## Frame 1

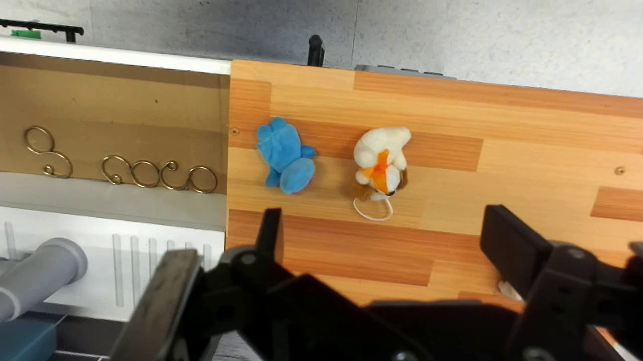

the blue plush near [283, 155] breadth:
1.8 inches
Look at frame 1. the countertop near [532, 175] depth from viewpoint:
13.9 inches
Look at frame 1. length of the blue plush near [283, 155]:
2.7 inches
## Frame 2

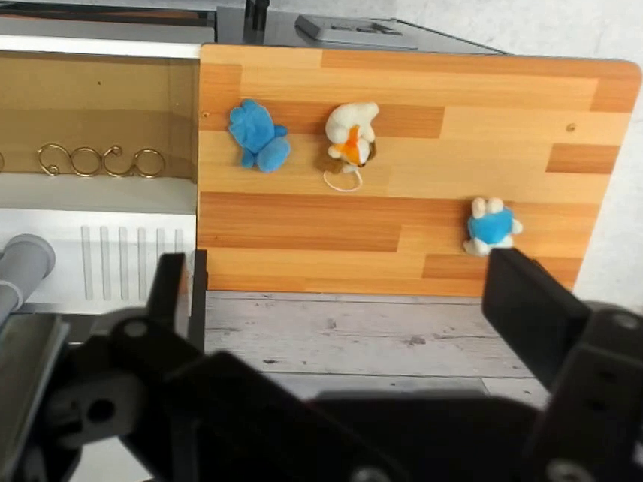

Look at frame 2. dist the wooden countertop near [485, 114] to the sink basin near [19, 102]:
18.6 inches
